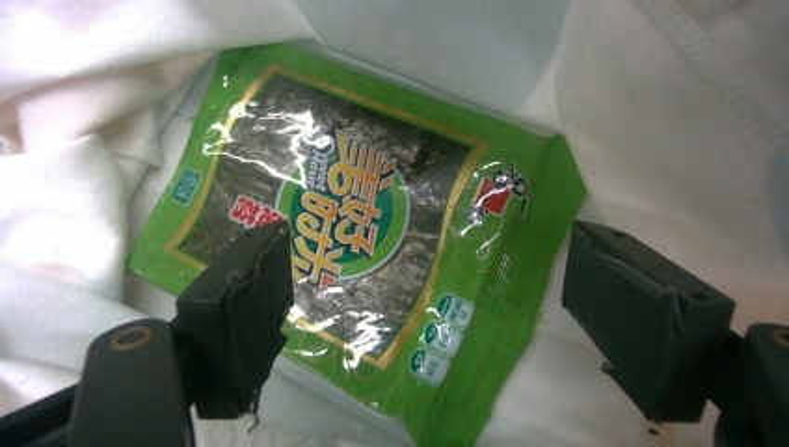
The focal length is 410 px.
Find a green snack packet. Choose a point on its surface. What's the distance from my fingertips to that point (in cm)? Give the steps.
Where the fingertips would meet: at (425, 246), depth ≈ 11.2 cm
Green snack packet: at (425, 196), depth ≈ 14.3 cm
Forward = object depth - fingertip depth = 14.3 - 11.2 = 3.1 cm
Right of the fingertips ≈ 0.2 cm
Down from the fingertips ≈ -1.6 cm
Straight-line distance = sqrt(forward^2 + right^2 + down^2) = sqrt(3.1^2 + 0.2^2 + (-1.6)^2) = 3.5 cm
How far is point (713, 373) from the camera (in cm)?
6.6
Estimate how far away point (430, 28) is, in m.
0.129
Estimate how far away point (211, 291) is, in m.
0.068
